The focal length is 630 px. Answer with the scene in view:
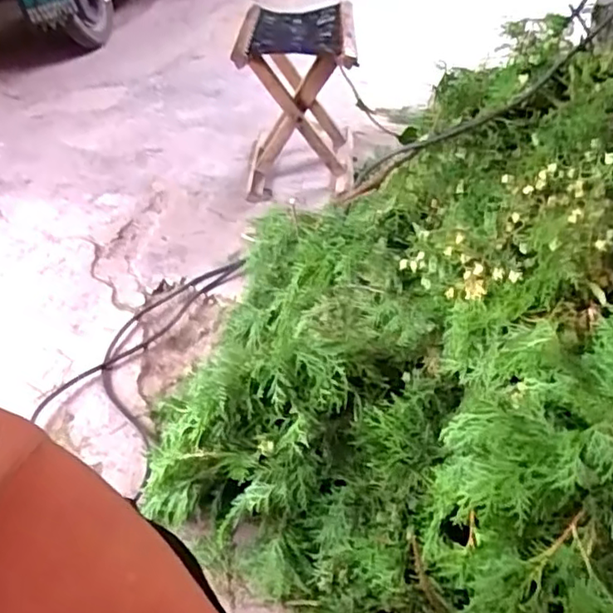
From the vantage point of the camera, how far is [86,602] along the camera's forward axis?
0.251 metres

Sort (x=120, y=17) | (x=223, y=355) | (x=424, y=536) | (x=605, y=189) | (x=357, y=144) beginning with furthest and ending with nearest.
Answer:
(x=120, y=17) > (x=357, y=144) > (x=223, y=355) > (x=605, y=189) > (x=424, y=536)

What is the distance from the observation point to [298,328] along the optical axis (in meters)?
0.973

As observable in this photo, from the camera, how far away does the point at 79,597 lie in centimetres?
25.2

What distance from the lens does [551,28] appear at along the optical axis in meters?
1.034

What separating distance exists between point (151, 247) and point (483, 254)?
70.2 centimetres

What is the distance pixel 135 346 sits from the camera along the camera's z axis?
1.066m

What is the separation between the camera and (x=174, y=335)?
1.087 m

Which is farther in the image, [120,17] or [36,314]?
[120,17]

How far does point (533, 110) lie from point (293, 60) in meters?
0.660

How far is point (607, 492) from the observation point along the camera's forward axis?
48.8cm

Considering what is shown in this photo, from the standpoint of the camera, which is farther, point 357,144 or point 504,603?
point 357,144

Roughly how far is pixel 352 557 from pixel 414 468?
116 mm

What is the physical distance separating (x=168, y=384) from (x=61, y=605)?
0.777m

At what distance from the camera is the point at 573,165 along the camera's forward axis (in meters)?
0.839

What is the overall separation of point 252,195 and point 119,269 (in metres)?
0.379

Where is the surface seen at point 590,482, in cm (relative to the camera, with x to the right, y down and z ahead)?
(21.8, 13.5, 49.3)

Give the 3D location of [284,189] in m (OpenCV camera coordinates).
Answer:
(-0.049, -0.257, 1.379)

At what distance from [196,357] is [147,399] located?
11.7 cm

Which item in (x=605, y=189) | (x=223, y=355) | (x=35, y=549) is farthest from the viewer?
(x=223, y=355)

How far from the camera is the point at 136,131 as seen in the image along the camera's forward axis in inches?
67.51

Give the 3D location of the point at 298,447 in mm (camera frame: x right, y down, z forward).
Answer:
(-9, 151, 679)
